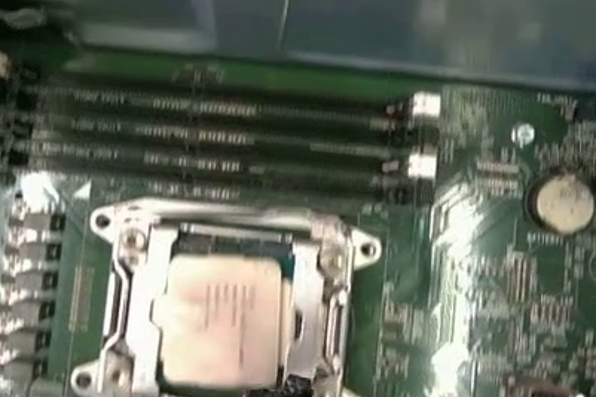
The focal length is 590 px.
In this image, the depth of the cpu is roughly 20.0 cm.
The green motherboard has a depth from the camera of 20.7 cm.
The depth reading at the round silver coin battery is 20.4 cm.
